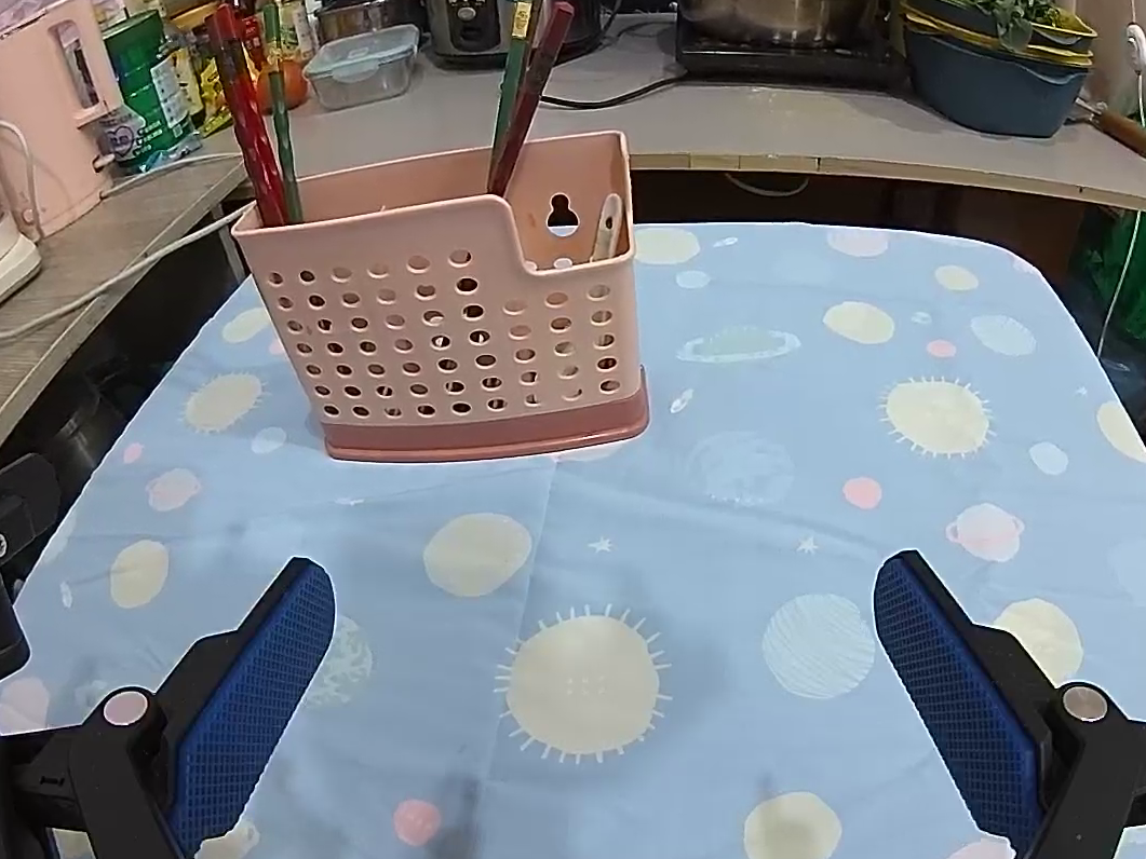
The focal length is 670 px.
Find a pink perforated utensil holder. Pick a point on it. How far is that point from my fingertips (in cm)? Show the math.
Where the fingertips would meet: pixel (611, 563), depth ≈ 12.9 cm
Pink perforated utensil holder: pixel (429, 318), depth ≈ 30.0 cm
Forward = object depth - fingertip depth = 30.0 - 12.9 = 17.1 cm
Right of the fingertips ≈ -8.2 cm
Down from the fingertips ≈ -6.4 cm
Total distance = sqrt(forward^2 + right^2 + down^2) = sqrt(17.1^2 + (-8.2)^2 + (-6.4)^2) = 20.0 cm
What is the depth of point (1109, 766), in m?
0.046
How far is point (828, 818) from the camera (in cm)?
19.5
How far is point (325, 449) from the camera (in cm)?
36.4
